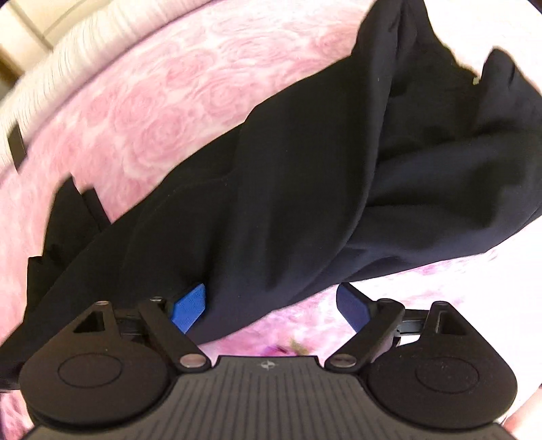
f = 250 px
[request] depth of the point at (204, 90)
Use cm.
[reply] 30.7 cm or so.
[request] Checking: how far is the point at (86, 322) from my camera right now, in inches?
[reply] Roughly 2.8 in from the viewpoint.
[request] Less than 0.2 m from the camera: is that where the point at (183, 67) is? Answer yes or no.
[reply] No
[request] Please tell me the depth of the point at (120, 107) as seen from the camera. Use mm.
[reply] Approximately 356 mm.
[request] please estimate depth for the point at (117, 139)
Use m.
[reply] Roughly 0.322 m from the viewpoint.
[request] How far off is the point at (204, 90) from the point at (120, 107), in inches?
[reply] Approximately 7.5 in.
